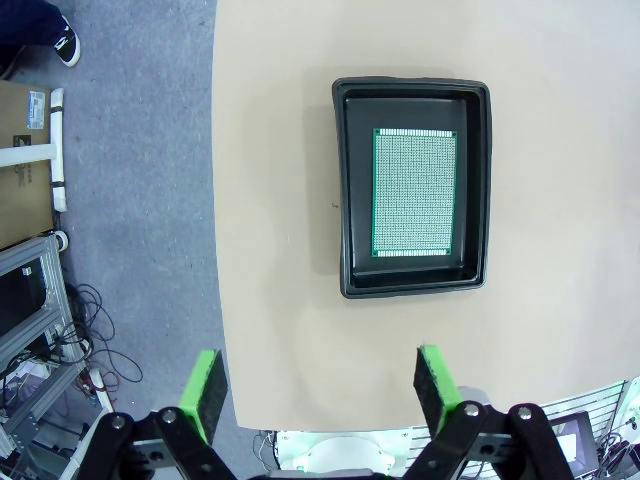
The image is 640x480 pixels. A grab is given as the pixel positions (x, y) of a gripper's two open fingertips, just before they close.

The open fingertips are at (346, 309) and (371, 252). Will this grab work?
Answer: Yes

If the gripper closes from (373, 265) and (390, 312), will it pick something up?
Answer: No

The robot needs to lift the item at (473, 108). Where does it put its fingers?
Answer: [[314, 152], [369, 188]]

